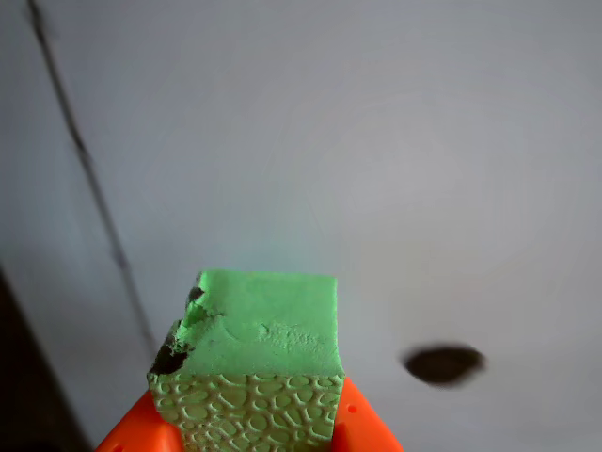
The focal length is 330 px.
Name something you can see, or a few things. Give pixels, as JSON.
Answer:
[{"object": "colored block", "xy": [254, 353]}]

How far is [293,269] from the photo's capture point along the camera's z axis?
171mm

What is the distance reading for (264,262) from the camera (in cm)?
16.9

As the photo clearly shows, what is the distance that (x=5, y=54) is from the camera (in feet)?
0.444

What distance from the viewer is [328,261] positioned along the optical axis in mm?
169
